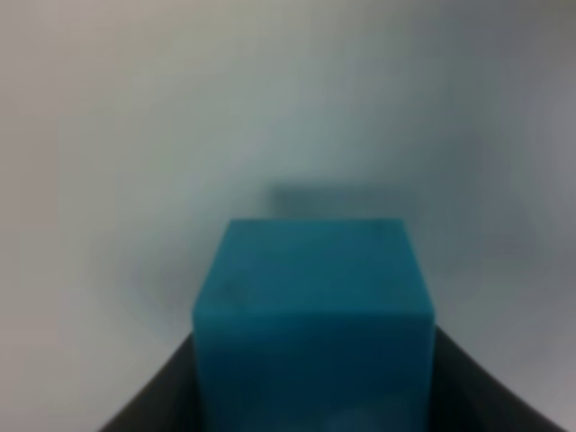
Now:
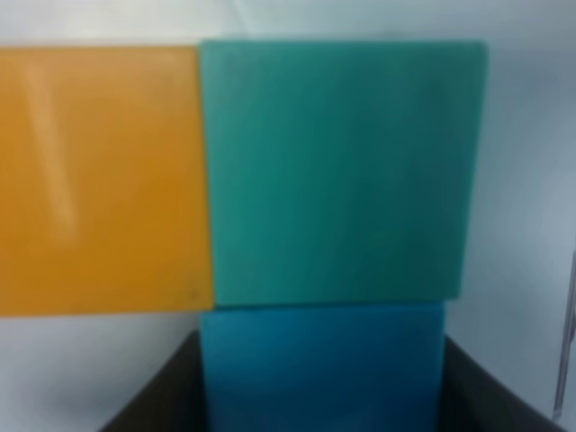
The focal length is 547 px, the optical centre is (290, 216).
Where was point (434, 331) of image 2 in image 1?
moved
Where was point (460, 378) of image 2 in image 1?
moved
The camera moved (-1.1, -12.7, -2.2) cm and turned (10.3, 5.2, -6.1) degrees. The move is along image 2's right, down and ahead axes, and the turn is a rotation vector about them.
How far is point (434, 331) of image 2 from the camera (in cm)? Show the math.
Match in image 1: it moved, so can't triangulate
Estimated depth ≈ 10.3 cm
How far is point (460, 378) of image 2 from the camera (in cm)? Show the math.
Match in image 1: it moved, so can't triangulate
Estimated depth ≈ 10.6 cm
